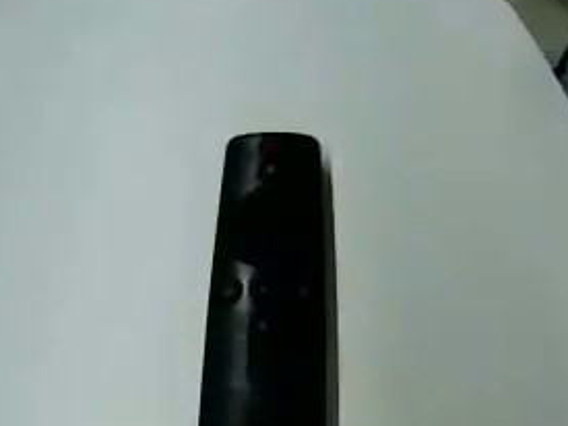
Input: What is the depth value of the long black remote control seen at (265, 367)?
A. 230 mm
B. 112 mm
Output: B
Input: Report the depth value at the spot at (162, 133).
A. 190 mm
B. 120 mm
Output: A
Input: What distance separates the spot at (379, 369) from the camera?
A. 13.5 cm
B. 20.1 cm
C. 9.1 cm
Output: A
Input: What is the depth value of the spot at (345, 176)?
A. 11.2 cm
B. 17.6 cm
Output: B
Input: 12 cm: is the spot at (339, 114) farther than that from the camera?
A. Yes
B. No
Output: A
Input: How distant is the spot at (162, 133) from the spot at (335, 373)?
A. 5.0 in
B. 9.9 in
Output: A
